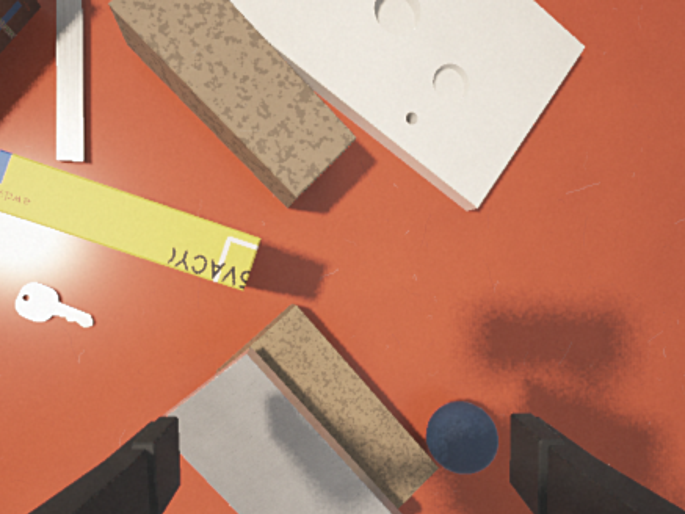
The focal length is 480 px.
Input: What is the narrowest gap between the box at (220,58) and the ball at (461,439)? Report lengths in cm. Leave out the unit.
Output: 14.4
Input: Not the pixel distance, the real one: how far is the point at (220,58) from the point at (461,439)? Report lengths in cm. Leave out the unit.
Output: 22.8
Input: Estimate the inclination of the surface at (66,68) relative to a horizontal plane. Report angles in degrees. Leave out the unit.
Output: 0
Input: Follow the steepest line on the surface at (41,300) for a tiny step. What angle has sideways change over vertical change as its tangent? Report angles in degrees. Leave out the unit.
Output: 90
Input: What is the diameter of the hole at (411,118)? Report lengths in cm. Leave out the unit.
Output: 0.7
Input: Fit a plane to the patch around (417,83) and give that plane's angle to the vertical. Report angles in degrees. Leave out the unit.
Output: 90
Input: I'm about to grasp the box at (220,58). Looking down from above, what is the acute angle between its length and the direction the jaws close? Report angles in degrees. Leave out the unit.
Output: 46
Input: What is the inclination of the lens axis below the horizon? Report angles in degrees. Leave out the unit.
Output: 77
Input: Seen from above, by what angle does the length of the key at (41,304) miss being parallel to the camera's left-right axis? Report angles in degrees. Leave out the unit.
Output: 24
